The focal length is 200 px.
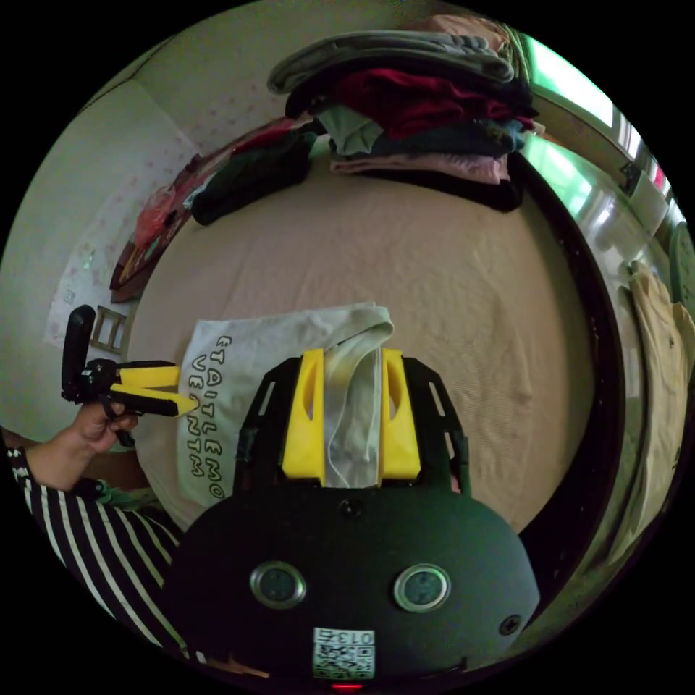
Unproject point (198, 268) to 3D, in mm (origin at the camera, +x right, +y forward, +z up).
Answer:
(-317, 336, 176)

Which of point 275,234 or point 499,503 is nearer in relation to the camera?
point 499,503

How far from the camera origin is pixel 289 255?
0.865 ft

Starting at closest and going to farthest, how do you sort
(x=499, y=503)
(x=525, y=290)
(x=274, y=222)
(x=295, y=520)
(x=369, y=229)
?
(x=295, y=520), (x=499, y=503), (x=525, y=290), (x=369, y=229), (x=274, y=222)

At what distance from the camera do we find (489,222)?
0.640 ft

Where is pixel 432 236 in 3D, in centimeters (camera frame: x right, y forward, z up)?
(10.1, 21.0, 14.1)

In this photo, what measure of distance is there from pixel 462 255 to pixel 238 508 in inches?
10.63

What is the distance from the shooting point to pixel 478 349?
0.553 feet

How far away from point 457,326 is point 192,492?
0.391 meters

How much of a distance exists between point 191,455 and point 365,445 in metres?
0.232

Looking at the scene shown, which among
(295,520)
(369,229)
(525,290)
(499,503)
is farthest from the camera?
(369,229)

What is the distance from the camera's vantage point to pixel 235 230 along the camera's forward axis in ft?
1.095

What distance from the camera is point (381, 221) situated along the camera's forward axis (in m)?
0.236

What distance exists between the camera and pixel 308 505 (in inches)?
1.76

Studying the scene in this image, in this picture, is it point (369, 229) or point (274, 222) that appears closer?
point (369, 229)

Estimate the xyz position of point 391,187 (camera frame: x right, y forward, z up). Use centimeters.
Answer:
(6.6, 25.1, 25.8)

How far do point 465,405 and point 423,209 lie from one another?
0.249 metres

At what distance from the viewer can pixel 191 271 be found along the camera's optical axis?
34.1cm

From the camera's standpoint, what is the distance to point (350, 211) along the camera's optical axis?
256 mm

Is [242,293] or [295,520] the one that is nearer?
[295,520]

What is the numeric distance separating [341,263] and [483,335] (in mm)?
179

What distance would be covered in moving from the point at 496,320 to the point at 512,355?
37 mm

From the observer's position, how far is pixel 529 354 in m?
0.153
